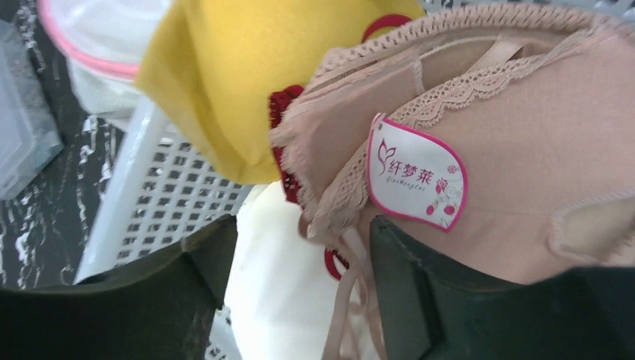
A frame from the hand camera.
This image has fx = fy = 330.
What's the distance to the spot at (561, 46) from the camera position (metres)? 0.118 metres
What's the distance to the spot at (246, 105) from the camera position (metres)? 0.182 metres
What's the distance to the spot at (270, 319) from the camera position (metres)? 0.202 metres
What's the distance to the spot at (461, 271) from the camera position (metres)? 0.078 metres
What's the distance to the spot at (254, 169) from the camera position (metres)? 0.238 metres
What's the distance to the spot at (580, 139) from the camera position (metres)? 0.127 metres
